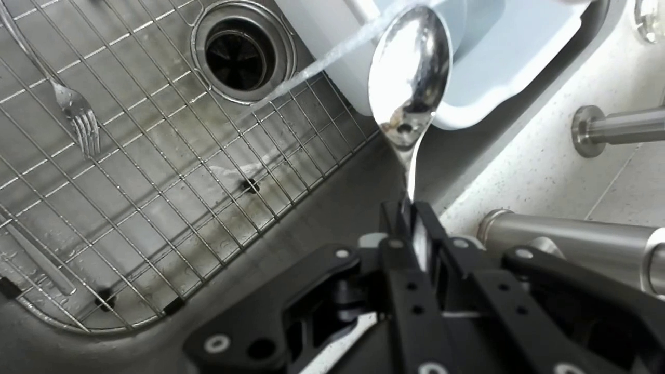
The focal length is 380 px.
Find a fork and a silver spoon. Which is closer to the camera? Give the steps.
Fork: at (78, 114), depth ≈ 36.9 cm
Silver spoon: at (410, 72), depth ≈ 15.3 cm
Comparison: 15.3 < 36.9
Closer to the camera: silver spoon
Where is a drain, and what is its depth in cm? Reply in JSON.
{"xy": [237, 57], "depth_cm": 46.1}
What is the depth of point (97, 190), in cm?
38.4
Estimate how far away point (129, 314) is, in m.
0.39
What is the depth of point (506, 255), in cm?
12.2
